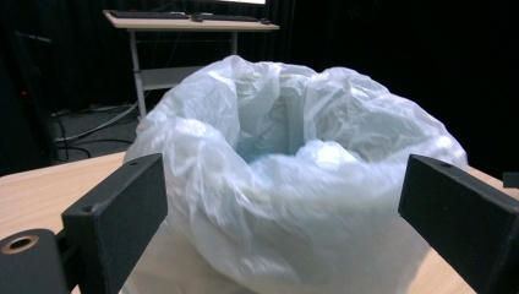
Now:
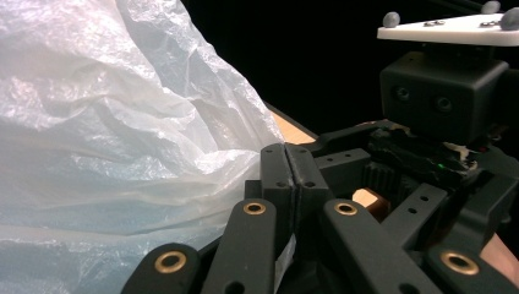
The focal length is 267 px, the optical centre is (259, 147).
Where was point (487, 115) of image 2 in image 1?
out of view
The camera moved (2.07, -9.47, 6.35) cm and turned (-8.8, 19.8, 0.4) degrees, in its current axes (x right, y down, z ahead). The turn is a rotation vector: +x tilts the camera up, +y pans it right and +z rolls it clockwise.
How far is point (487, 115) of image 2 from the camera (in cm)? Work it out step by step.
Same point in image 1: out of view, so can't triangulate
Estimated depth ≈ 11.1 cm
